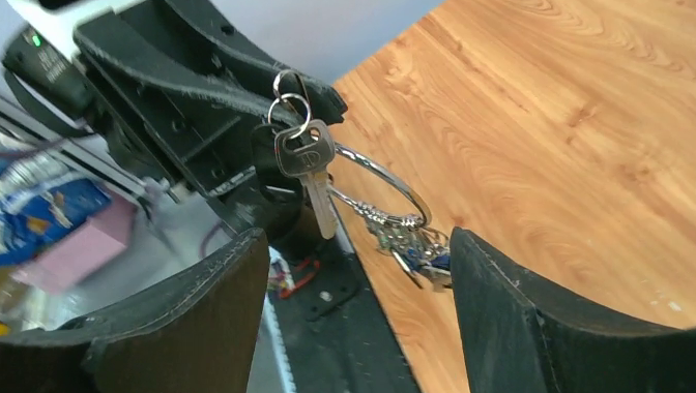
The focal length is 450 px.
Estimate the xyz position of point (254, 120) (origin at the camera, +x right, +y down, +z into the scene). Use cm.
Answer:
(-4.2, -3.5, 20.3)

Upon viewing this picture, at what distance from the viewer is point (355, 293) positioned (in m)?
0.483

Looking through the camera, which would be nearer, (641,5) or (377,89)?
(641,5)

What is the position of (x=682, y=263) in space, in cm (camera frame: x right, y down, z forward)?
(26.8, 5.3, 34.7)

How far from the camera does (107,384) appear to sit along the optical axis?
0.058 m

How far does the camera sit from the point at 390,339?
1.440 feet

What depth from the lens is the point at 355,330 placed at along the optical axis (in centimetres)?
46.3

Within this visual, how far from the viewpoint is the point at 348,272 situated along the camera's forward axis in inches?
19.56

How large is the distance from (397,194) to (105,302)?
1.652 feet

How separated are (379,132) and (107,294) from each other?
50.3 cm

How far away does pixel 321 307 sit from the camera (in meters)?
0.490

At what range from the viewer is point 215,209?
43.7cm

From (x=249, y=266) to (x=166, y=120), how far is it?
122mm

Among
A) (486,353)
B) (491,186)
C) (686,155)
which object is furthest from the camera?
(491,186)

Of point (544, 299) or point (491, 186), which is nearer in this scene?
point (544, 299)

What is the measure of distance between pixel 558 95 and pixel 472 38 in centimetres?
16.8

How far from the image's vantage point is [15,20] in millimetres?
561

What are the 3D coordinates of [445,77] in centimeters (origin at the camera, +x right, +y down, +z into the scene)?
(13.1, -16.1, 58.9)

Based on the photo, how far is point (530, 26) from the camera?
0.558 metres

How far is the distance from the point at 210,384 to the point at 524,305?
67 millimetres

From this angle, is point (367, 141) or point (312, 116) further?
point (367, 141)

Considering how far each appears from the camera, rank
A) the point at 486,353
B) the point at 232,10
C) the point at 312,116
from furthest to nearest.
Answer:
the point at 232,10, the point at 312,116, the point at 486,353

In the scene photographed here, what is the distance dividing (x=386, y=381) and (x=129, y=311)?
14.82 inches
